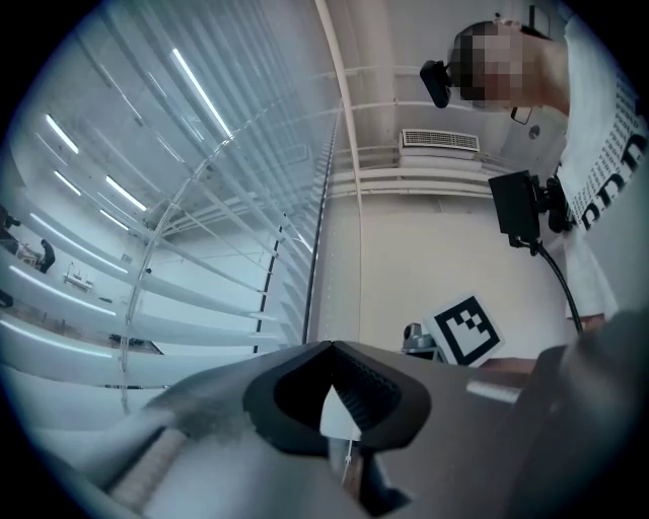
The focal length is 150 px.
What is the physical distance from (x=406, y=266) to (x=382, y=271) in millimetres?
273

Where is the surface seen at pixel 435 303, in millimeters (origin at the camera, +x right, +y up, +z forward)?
(1113, -447, 1366)

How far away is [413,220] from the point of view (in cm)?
181.2

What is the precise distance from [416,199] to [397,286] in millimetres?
1345

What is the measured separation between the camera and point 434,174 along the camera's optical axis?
1.49 meters

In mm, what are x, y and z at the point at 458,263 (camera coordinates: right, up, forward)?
(1514, -30, 1456)

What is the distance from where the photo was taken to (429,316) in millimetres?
119

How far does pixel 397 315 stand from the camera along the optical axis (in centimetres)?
141.1

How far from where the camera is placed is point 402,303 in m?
1.45

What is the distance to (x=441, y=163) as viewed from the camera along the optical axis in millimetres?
1447

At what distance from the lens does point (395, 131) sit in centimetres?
156.3

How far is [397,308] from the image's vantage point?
1439 millimetres

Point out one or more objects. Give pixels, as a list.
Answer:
- blinds (152, 294)

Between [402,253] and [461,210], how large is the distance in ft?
4.00

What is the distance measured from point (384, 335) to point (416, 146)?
2.18 meters
